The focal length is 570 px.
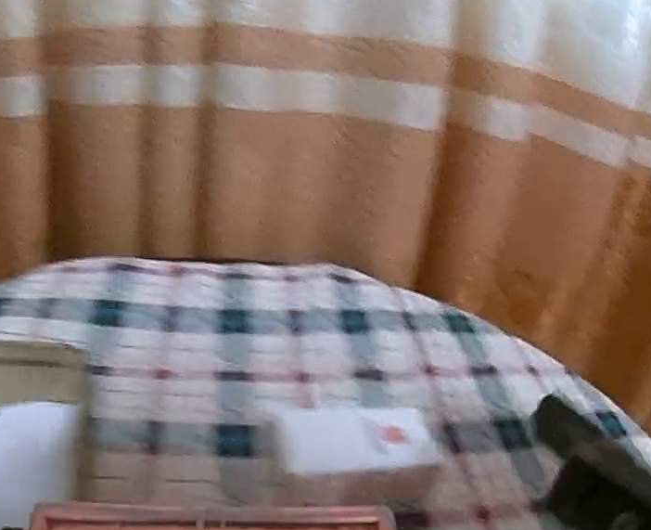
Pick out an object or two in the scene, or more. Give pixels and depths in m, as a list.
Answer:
- long curtain (208, 32): 0.402 m
- checked cloth (273, 349): 0.348 m

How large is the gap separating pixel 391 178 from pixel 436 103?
0.232 feet

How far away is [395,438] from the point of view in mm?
260

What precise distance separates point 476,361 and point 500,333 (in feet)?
0.159

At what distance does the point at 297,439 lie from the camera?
0.811 feet

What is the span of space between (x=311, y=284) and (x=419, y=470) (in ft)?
0.626

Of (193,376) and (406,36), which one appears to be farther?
(406,36)

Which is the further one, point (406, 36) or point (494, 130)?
point (494, 130)

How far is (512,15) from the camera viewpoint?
0.435m

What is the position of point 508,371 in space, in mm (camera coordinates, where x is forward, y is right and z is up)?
(362, 124, -65)

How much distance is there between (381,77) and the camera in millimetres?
421

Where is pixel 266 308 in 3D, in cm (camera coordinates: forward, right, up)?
(38.2, -4.0, -2.9)

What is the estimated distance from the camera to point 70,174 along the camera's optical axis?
1.455ft

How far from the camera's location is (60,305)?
0.341m

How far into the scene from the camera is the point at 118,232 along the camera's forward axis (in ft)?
1.527

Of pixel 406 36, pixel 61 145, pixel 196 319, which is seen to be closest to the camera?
pixel 196 319

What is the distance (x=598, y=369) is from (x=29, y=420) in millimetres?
705

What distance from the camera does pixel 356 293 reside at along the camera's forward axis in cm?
41.4
